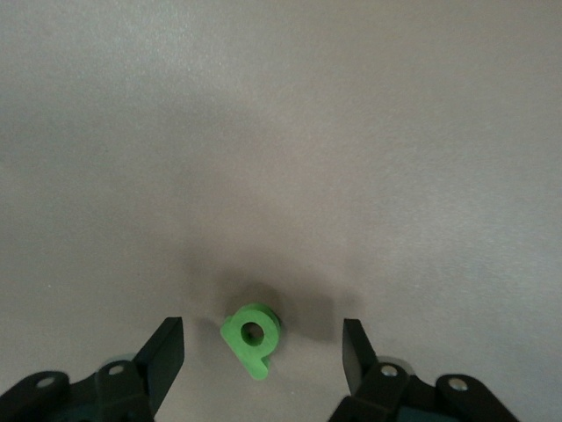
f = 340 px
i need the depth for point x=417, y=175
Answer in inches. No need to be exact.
6 inches
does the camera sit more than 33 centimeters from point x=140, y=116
no
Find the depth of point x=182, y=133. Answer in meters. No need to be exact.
0.15 meters
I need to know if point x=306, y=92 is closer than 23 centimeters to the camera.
yes
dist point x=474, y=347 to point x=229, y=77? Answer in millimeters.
169 millimeters
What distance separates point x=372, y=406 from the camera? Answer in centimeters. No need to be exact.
9 centimeters
